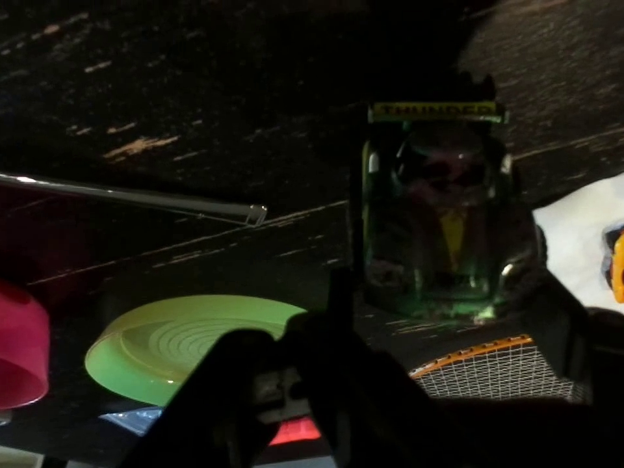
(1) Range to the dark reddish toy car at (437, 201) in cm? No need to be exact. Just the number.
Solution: 13
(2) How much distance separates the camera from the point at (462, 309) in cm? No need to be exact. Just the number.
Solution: 12
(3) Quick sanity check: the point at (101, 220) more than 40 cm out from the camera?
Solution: No
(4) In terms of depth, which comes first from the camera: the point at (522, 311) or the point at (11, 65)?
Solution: point at (522, 311)
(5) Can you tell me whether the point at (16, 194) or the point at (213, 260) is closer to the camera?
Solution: point at (16, 194)
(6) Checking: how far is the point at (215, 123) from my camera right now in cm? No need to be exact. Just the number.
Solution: 19
